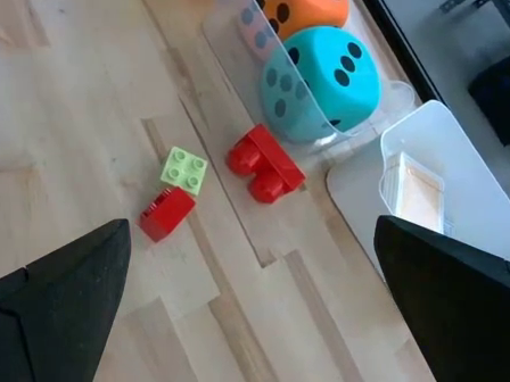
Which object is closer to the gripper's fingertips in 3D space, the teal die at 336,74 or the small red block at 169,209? small red block
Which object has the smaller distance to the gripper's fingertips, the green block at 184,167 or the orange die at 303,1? green block
